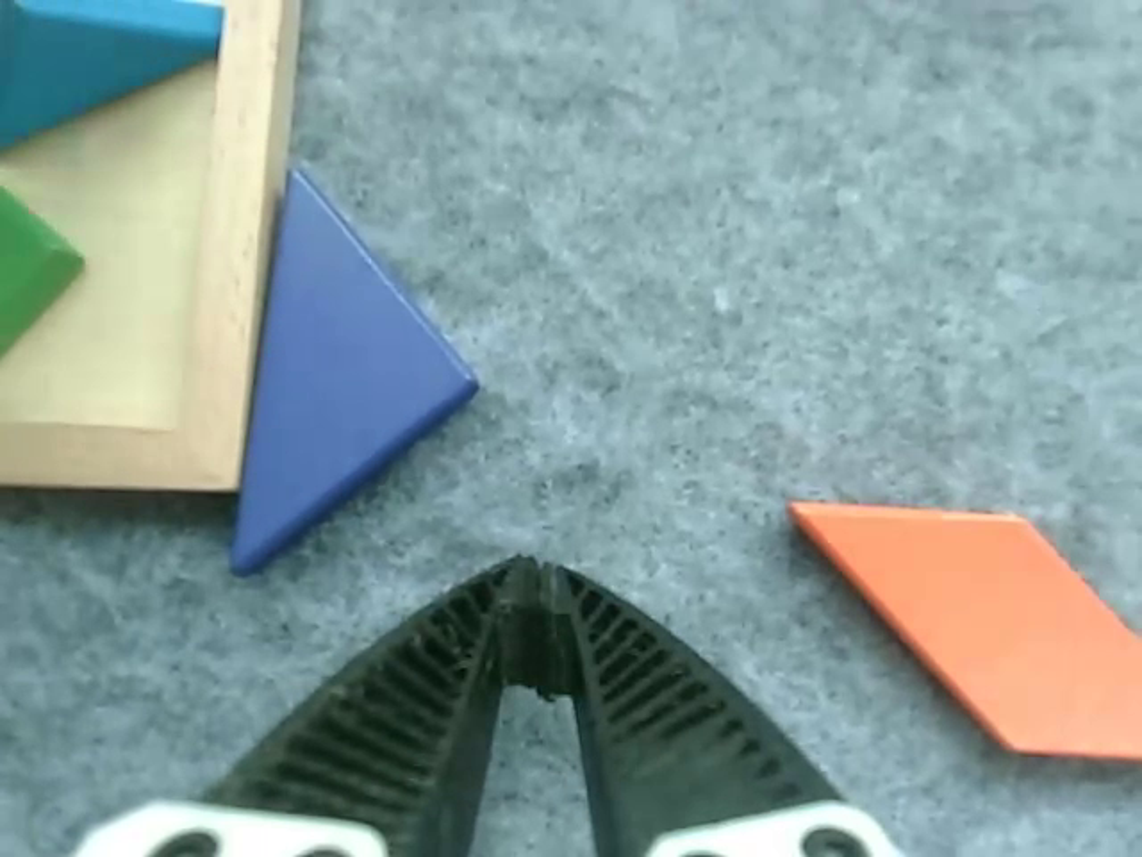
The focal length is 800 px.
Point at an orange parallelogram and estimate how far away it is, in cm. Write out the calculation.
Pixel: (991, 616)
Edge pixels: (928, 667), (1052, 547)
Size in the image = sqrt((1052 - 928)**2 + (667 - 547)**2) = 173 px
Physical size ~ 2.7 cm
Depth = focal length * physical size / size in the image = 800 * 2.7 / 173 = 12.5 cm
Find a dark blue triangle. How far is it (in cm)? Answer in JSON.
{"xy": [331, 382], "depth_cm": 12.6}
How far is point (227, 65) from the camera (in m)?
0.133
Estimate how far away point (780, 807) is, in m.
0.079
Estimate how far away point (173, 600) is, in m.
0.130
